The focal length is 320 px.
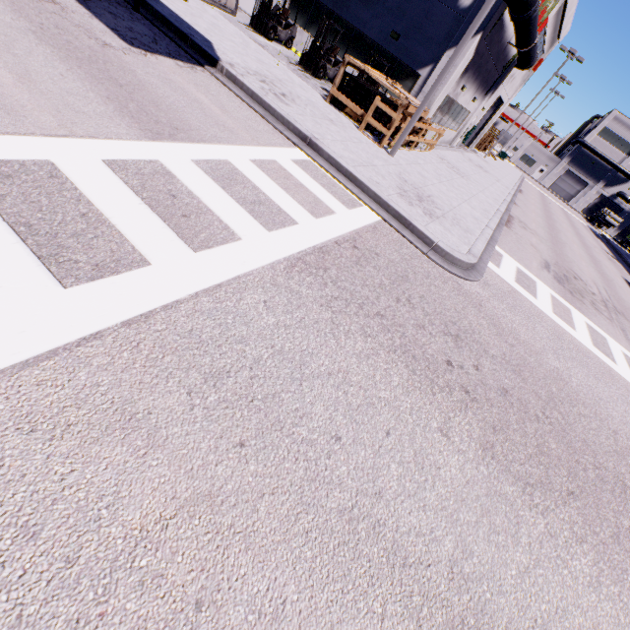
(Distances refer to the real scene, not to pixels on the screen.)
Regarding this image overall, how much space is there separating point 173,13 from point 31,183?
34.9 feet

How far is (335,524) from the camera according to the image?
2.56 meters

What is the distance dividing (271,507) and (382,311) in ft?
10.8

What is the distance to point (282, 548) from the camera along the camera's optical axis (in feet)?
7.48

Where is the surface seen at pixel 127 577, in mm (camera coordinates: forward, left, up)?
(1827, 1088, -1522)

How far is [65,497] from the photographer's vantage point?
1919 mm

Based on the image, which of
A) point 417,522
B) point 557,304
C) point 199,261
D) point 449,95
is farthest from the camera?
point 449,95

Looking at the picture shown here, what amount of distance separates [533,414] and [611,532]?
1.61 meters

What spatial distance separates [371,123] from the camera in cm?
1151

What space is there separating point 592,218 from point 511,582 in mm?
80005

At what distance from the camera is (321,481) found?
8.98ft

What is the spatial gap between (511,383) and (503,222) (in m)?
12.3

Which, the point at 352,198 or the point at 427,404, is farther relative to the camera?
the point at 352,198

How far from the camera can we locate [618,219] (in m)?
54.2

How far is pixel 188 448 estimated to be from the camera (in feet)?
7.91

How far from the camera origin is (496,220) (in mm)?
13156

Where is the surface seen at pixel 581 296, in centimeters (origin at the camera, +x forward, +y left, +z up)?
(1282, -1084, 74)

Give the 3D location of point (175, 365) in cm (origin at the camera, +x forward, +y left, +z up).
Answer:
(279, 123, -45)

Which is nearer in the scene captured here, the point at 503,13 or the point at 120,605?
the point at 120,605

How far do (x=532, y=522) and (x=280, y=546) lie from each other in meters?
3.11

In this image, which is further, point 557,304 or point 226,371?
point 557,304

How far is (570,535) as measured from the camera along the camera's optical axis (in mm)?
3744

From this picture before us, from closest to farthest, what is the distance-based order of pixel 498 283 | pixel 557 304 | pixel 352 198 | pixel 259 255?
pixel 259 255 < pixel 352 198 < pixel 498 283 < pixel 557 304
